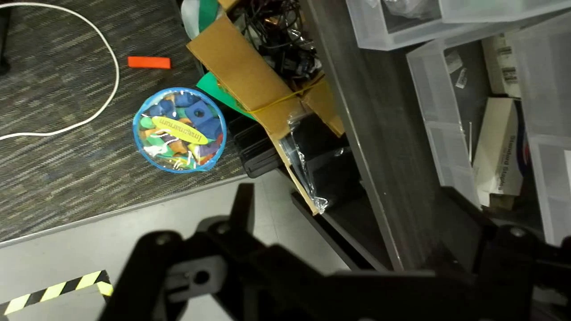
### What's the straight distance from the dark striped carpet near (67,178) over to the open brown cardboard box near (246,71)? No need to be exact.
approx. 124 cm

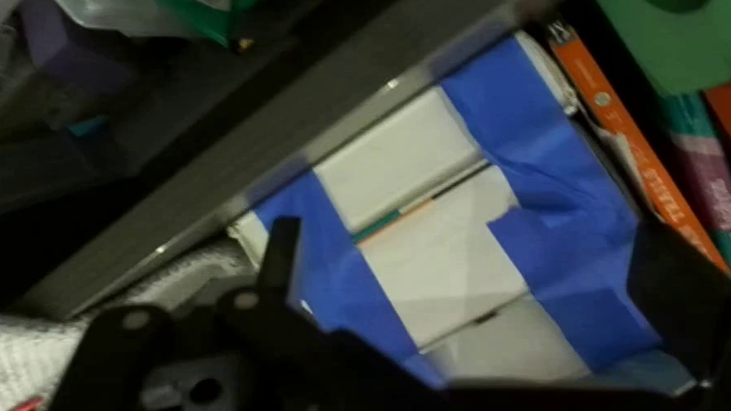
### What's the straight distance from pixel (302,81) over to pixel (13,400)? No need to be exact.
approx. 26 cm

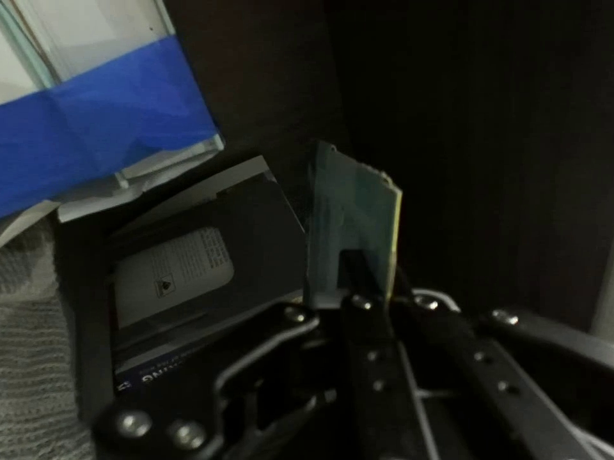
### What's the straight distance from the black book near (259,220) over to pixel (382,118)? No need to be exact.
approx. 16 cm

